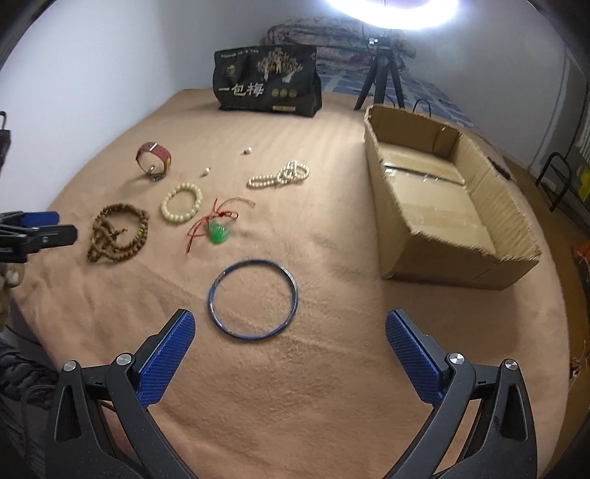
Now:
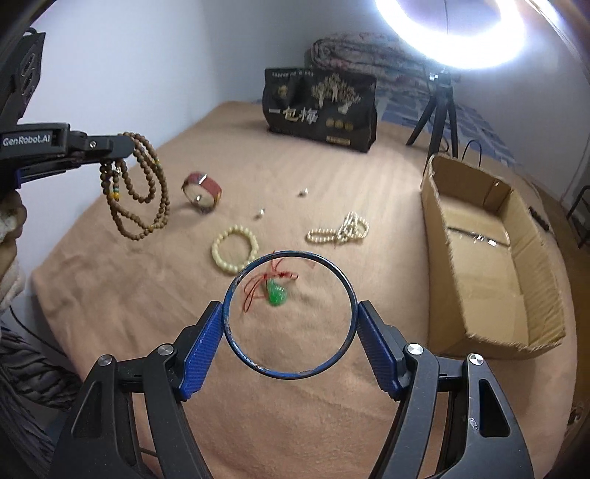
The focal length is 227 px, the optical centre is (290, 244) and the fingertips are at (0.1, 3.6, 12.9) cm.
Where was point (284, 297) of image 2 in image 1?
[225, 235]
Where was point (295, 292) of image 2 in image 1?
[236, 229]
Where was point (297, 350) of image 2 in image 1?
[238, 282]
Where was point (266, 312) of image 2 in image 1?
[208, 250]
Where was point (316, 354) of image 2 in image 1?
[257, 284]
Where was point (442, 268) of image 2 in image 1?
[384, 198]
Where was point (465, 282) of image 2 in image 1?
[415, 212]
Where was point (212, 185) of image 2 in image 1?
[162, 152]
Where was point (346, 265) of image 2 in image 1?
[285, 202]
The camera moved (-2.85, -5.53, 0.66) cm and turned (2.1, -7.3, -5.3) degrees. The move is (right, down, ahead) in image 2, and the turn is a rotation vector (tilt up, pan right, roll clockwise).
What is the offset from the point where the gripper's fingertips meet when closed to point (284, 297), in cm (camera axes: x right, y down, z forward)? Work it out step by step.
In image 1: (225, 235)
Lens distortion: small
Without the rotation = (225, 235) rotated by (-2.1, 7.3, 5.3) degrees = (256, 239)
Shift in y = 239 − 297 = -58 px
Pixels from centre = 239 − 244 = -5 px
Depth = (focal length × move down − pixels from centre × move ahead) ÷ shift = (227 × (-5.53) − (-5) × 0.66) ÷ (-58) = (-1255.31 − (-3.3)) ÷ (-58) = -1252.01 ÷ (-58) = 21.6 cm
Right of the camera = (x − centre x) × depth ÷ focal length = (284 − 290) × 21.6 ÷ 227 = -0.6 cm
Down from the camera = (y − centre y) × depth ÷ focal length = (297 − 244) × 21.6 ÷ 227 = 5.0 cm
Offset = (right, down, depth) − fingertips = (-0.6, 5.0, 21.6) − (0.1, 3.6, 12.9) = (-0.7, 1.4, 8.7) cm
Between the fingers? no
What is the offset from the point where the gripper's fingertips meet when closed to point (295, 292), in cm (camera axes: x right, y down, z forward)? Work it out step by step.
In image 1: (236, 229)
Lens distortion: small
Without the rotation = (236, 229) rotated by (-2.1, 7.3, 5.3) degrees = (267, 234)
Shift in y = 234 − 292 = -58 px
Pixels from centre = 234 − 244 = -10 px
Depth = (focal length × move down − pixels from centre × move ahead) ÷ shift = (227 × (-5.53) − (-10) × 0.66) ÷ (-58) = (-1255.31 − (-6.6)) ÷ (-58) = -1248.71 ÷ (-58) = 21.5 cm
Right of the camera = (x − centre x) × depth ÷ focal length = (295 − 290) × 21.5 ÷ 227 = 0.5 cm
Down from the camera = (y − centre y) × depth ÷ focal length = (292 − 244) × 21.5 ÷ 227 = 4.5 cm
Offset = (right, down, depth) − fingertips = (0.5, 4.5, 21.5) − (0.1, 3.6, 12.9) = (0.4, 0.9, 8.6) cm
Between the fingers? no
